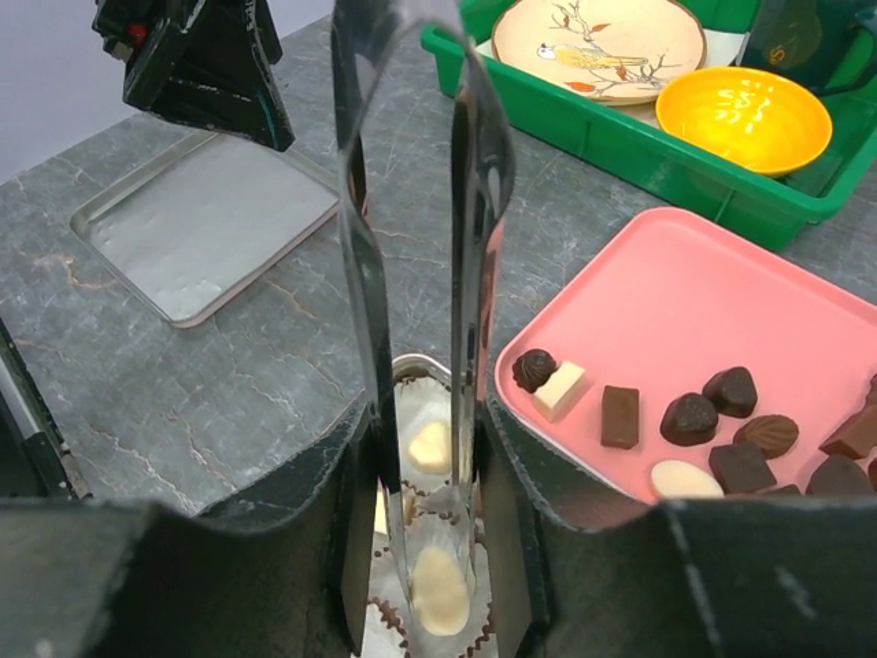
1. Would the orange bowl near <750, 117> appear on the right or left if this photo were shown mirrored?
left
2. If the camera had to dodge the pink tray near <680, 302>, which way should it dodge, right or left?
left
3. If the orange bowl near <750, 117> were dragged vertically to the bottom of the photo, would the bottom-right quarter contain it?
yes
